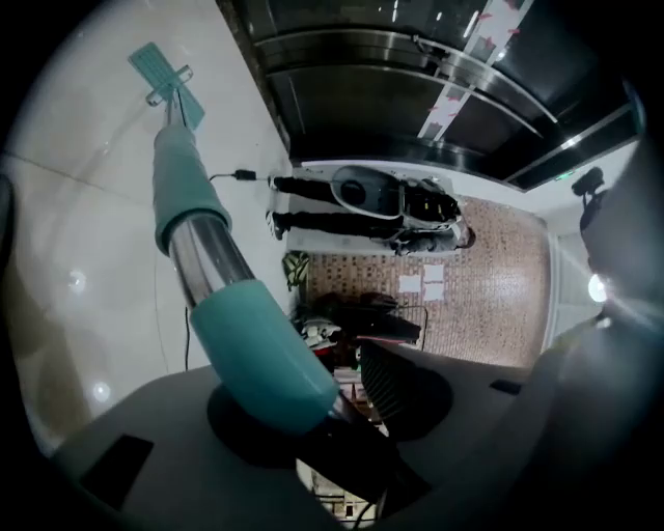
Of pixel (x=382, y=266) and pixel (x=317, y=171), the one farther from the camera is pixel (x=382, y=266).
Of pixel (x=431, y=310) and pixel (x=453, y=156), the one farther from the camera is pixel (x=431, y=310).
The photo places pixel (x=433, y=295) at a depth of 1.51 m.
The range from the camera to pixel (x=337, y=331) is 1.34 m.
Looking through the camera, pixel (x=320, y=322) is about 1.35 m away.
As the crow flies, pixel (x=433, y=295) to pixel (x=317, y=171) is 1.69 m.
